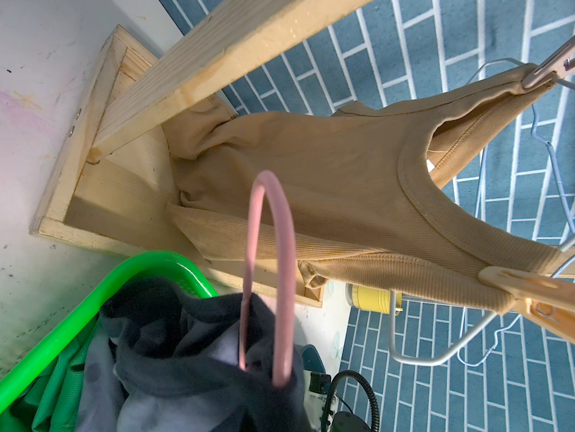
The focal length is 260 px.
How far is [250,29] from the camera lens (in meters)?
0.128

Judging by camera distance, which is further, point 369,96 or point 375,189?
point 369,96

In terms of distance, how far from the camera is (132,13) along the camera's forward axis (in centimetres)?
36.6

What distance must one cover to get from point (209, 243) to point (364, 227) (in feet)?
0.599

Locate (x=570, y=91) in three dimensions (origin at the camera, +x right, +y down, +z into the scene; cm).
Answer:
(35.7, -14.6, 35.8)

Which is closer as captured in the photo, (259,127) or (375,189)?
(375,189)

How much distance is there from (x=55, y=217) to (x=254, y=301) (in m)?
0.237

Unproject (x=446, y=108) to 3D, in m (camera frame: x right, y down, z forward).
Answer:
(0.168, -0.106, 0.292)

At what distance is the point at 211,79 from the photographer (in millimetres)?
154

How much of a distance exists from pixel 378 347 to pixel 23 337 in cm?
90.4

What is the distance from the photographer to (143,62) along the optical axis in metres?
0.323

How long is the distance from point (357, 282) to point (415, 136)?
0.539ft

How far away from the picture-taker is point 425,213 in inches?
8.15

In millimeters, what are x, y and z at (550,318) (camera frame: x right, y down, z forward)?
(137, 51, 139)

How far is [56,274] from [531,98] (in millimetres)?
521

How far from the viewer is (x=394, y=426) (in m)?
0.733

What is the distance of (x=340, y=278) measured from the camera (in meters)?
0.215

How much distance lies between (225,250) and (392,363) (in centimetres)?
78.7

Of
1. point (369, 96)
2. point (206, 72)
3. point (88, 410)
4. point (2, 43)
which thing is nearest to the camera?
point (206, 72)

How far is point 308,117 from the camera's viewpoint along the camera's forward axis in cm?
38.3

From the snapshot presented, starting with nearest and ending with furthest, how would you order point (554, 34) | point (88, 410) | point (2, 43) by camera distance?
point (88, 410) < point (2, 43) < point (554, 34)

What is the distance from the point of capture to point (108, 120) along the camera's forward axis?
10.23 inches

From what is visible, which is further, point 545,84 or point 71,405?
point 545,84
